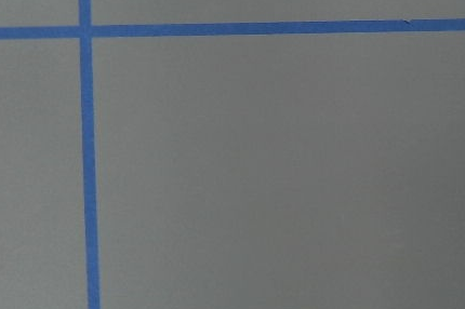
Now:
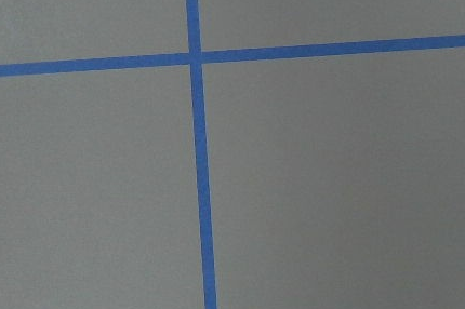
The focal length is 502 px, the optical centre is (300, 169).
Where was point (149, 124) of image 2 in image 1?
[35, 98]
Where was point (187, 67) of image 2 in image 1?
[76, 41]
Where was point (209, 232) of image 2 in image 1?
[93, 210]
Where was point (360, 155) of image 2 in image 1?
[250, 137]
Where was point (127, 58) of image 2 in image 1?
[14, 29]
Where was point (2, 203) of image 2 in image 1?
out of view
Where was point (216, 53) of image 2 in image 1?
[107, 27]
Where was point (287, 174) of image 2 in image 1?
[175, 153]
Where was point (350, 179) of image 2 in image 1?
[239, 161]
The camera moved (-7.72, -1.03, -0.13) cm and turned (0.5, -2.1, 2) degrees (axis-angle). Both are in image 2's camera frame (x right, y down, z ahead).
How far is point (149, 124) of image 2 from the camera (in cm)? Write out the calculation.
Match in image 1: (35, 98)
Lens distortion: small
Without the rotation = (35, 98) rotated by (-0.5, 2.1, -2) degrees = (56, 113)
Disparity in x = 56 - 149 = -93 px
Pixels from centre = 56 - 300 = -244 px
Depth = (focal length × move right - pixels from centre × move ahead) / disparity = (502 × (-7.72) - (-244) × (-0.13)) / (-93) = (-3875.44 - 31.72) / (-93) = -3907.16 / (-93) = 42.0 cm
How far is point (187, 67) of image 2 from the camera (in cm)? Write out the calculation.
Match in image 1: (76, 41)
Lens distortion: small
Without the rotation = (76, 41) rotated by (-0.5, 2.1, -2) degrees = (94, 55)
Disparity in x = 94 - 187 = -93 px
Pixels from centre = 94 - 300 = -206 px
Depth = (focal length × move right - pixels from centre × move ahead) / disparity = (502 × (-7.72) - (-206) × (-0.13)) / (-93) = (-3875.44 - 26.78) / (-93) = -3902.22 / (-93) = 42.0 cm
